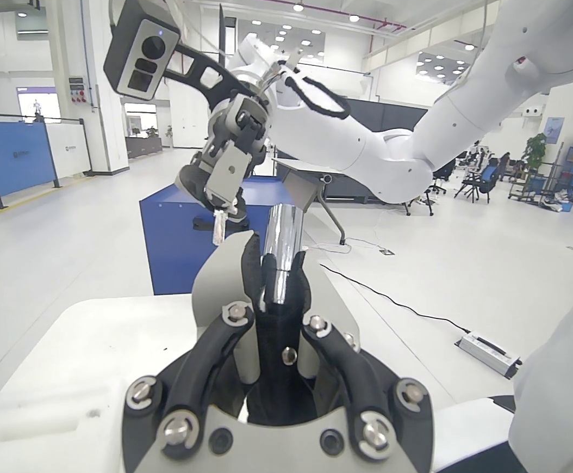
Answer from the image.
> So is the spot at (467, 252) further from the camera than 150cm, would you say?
yep
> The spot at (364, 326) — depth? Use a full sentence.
The spot at (364, 326) sits 156cm from the camera.
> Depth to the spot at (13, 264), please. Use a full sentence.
The depth at the spot at (13, 264) is 184cm.
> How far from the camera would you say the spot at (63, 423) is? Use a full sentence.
The distance from the camera to the spot at (63, 423) is 28cm.
